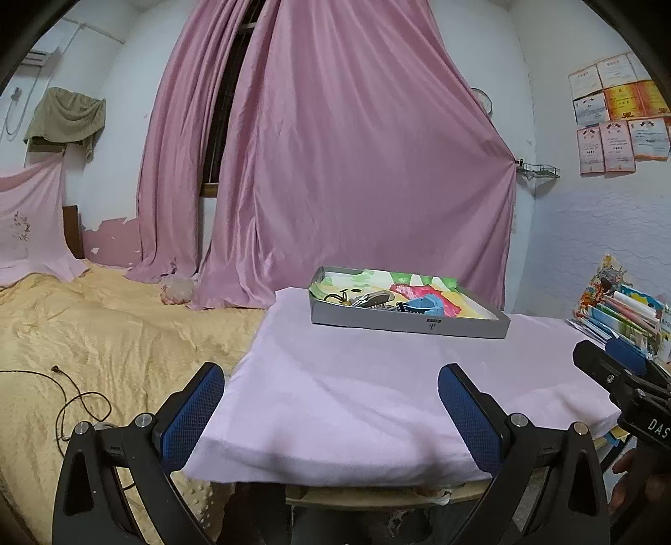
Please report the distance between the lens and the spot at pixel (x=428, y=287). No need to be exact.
Somewhere near 58 centimeters.
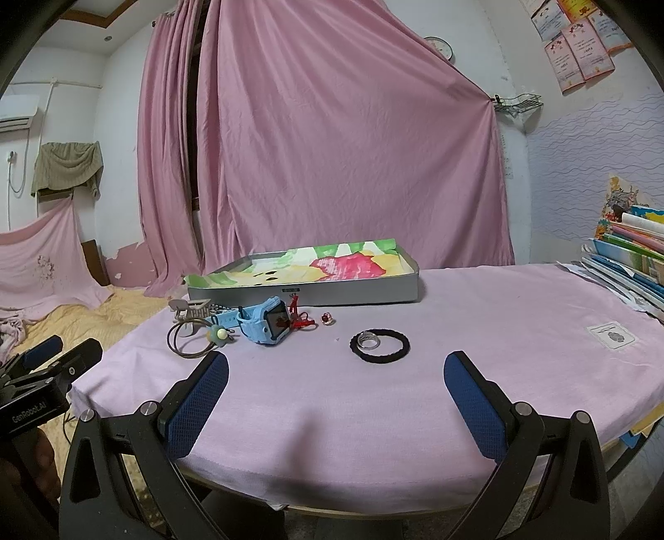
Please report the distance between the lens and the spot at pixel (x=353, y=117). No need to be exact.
Somewhere near 103 centimeters.
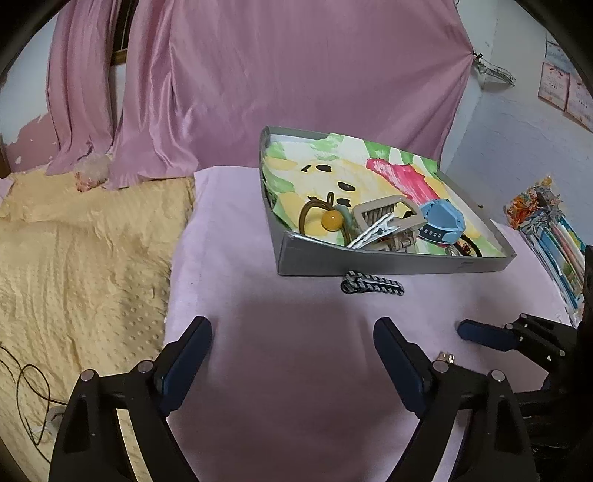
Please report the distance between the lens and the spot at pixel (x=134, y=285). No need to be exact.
Somewhere near 36 centimeters.
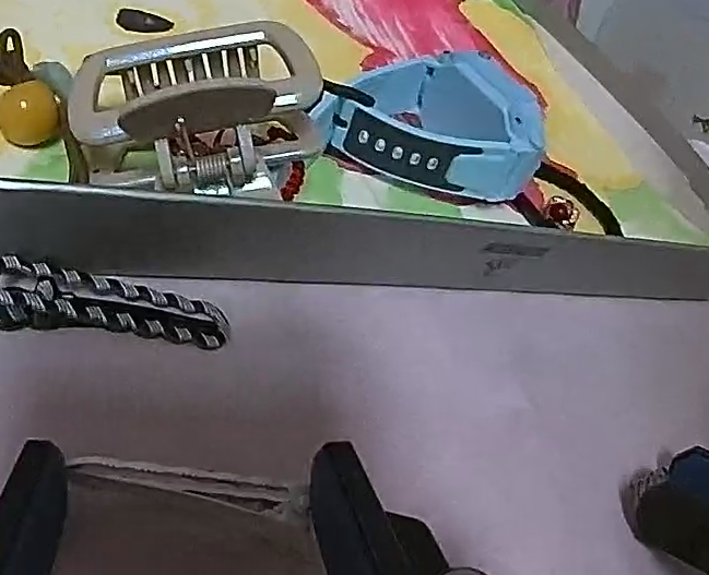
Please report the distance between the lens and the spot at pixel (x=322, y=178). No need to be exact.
Somewhere near 21 centimeters.
